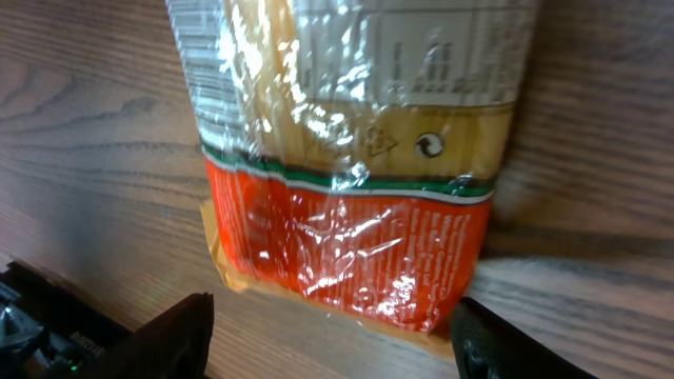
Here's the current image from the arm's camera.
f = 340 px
(1) Approach-axis distance from fingertips to the package at pixel x=354, y=91, please.
Solution: Looks like 6 mm.
(2) My fingers vs the package at pixel x=354, y=91: how far apart, left to right?
Solution: 5 mm to the right or so.
(3) In the wrist-mounted camera's frame, is an up or a down shift needed to point at the package at pixel x=354, y=91?
Solution: Head up to aim at the package at pixel x=354, y=91.
